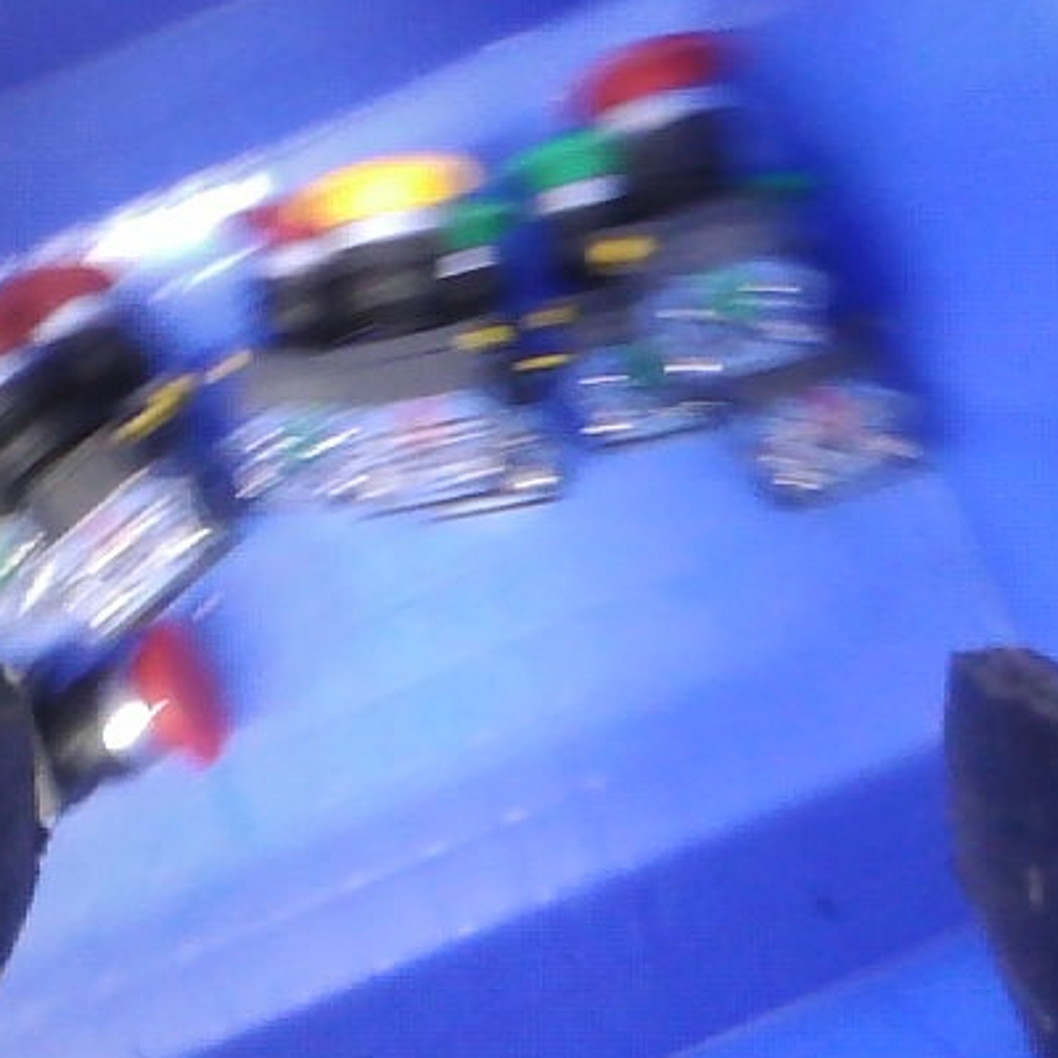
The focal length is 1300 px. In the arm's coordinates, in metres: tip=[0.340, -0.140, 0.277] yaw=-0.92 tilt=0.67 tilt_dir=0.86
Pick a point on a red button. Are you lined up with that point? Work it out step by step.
Red button: at (33, 321)
Where the gripper would land if it went straight down: (582, 839)
Offset right in the image ≈ -0.128 m
Offset up in the image ≈ 0.114 m
Image right, in the arm's axes = (cos(yaw), sin(yaw)) = (cos(-0.92), sin(-0.92)) = (0.606, -0.796)
Image up, in the arm's axes = (-sin(yaw), cos(yaw)) = (0.796, 0.606)
Move = offset right * image right + offset up * image up = -0.128 * (0.606, -0.796) + 0.114 * (0.796, 0.606) = (0.013, 0.171) m
New position = tip + move = (0.340, -0.140) + (0.013, 0.171) = (0.353, 0.031) m
Length of the move = sqrt(0.013^2 + 0.171^2) = 0.171 m
Lined up (within 0.02 m)? 0.171 >= 0.02, so no
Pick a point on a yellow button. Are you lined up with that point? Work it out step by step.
Yellow button: at (371, 189)
Where the gripper would land if it went straight down: (582, 839)
Offset right in the image ≈ -0.045 m
Offset up in the image ≈ 0.140 m
Image right, in the arm's axes = (cos(yaw), sin(yaw)) = (cos(-0.92), sin(-0.92)) = (0.606, -0.796)
Image up, in the arm's axes = (-sin(yaw), cos(yaw)) = (0.796, 0.606)
Move = offset right * image right + offset up * image up = -0.045 * (0.606, -0.796) + 0.140 * (0.796, 0.606) = (0.084, 0.121) m
New position = tip + move = (0.340, -0.140) + (0.084, 0.121) = (0.424, -0.019) m
Length of the move = sqrt(0.084^2 + 0.121^2) = 0.147 m
Lined up (within 0.02 m)? 0.147 >= 0.02, so no
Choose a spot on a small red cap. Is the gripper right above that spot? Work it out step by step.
Small red cap: at (170, 689)
Where the gripper would land if it went straight down: (582, 839)
Offset right in the image ≈ -0.093 m
Offset up in the image ≈ 0.030 m
Image right, in the arm's axes = (cos(yaw), sin(yaw)) = (cos(-0.92), sin(-0.92)) = (0.606, -0.796)
Image up, in the arm's axes = (-sin(yaw), cos(yaw)) = (0.796, 0.606)
Move = offset right * image right + offset up * image up = -0.093 * (0.606, -0.796) + 0.030 * (0.796, 0.606) = (-0.032, 0.092) m
New position = tip + move = (0.340, -0.140) + (-0.032, 0.092) = (0.308, -0.048) m
Length of the move = sqrt((-0.032)^2 + 0.092^2) = 0.097 m
Lined up (within 0.02 m)? 0.097 >= 0.02, so no
